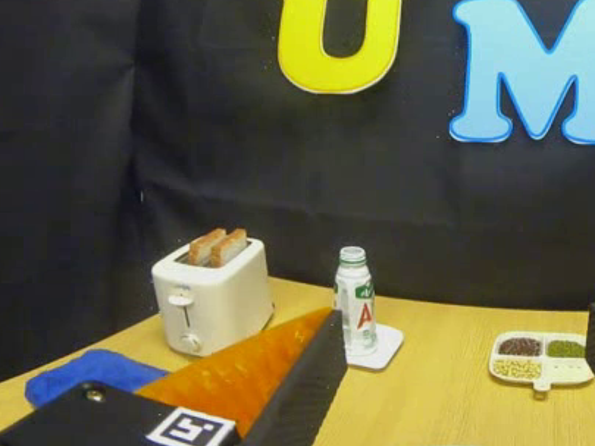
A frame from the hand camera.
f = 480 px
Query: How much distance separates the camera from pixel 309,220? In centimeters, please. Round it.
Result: About 106cm
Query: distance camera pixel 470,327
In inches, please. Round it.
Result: About 32in
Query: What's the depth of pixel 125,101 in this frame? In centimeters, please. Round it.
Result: About 129cm
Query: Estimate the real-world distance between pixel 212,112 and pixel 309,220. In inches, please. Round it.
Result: About 15in
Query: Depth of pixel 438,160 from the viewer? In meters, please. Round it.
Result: About 0.88m
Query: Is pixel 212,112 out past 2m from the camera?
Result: No
